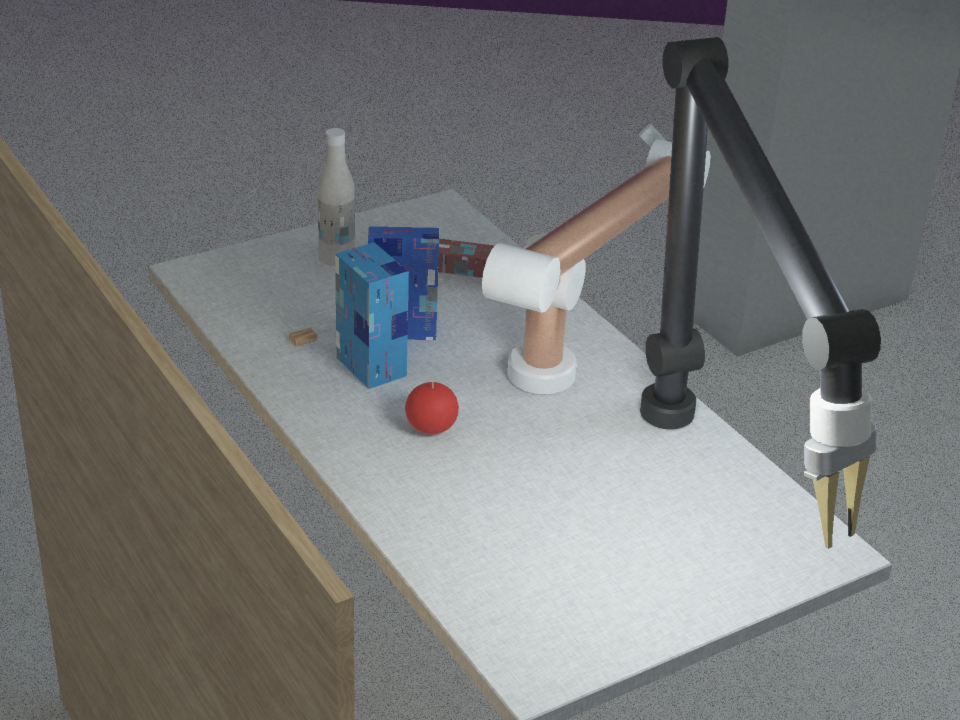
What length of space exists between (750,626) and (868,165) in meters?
2.222

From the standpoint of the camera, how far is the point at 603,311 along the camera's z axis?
4.307 meters

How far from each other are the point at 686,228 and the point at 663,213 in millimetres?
2535

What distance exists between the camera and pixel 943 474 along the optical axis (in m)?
3.792

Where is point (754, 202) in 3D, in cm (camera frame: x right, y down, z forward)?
(33.1, -19.0, 198.7)

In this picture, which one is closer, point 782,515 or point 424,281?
point 782,515

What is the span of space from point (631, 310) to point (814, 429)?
7.955 feet

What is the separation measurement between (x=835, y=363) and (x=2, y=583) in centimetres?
209.9

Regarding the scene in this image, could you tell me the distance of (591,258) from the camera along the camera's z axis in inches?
178.21

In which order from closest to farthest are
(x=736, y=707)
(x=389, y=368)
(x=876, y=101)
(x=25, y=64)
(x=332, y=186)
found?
(x=389, y=368)
(x=332, y=186)
(x=736, y=707)
(x=876, y=101)
(x=25, y=64)

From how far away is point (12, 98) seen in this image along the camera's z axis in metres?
5.193

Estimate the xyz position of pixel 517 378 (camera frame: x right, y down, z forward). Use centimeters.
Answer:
(5.6, 2.7, 244.8)

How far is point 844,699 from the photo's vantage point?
3194mm

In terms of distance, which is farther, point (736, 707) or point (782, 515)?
point (736, 707)

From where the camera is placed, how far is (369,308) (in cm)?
236.1

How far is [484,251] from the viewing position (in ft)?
8.895

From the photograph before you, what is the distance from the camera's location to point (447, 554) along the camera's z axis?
2.146 metres
